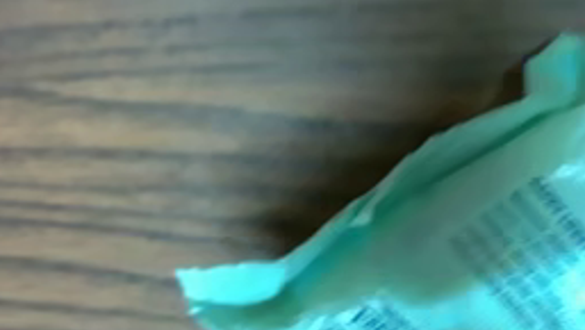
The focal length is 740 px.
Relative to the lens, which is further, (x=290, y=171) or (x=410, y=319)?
(x=290, y=171)

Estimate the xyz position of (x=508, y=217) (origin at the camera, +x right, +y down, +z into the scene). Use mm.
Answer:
(32, 8, 107)

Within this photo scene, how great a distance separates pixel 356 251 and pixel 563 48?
49mm

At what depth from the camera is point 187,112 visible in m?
0.141

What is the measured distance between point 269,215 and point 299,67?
0.095ft

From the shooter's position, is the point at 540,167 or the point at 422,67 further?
the point at 422,67

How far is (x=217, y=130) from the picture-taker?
5.54 inches

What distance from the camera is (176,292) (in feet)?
0.493

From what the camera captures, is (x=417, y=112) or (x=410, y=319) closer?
(x=410, y=319)

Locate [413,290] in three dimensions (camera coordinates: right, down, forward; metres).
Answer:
(0.018, 0.019, 0.110)

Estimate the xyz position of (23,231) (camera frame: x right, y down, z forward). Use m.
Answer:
(-0.053, 0.013, 0.152)

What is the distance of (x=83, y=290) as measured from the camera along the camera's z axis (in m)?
0.153

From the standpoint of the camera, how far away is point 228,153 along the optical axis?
0.465 feet

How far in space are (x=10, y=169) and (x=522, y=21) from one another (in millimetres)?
101

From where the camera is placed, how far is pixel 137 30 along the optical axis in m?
0.139

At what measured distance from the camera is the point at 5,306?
157mm

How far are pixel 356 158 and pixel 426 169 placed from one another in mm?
23

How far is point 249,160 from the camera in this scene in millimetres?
141

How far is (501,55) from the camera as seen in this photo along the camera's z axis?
13.0 centimetres

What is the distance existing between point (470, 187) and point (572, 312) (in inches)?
0.97

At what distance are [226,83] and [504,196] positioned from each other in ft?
0.186
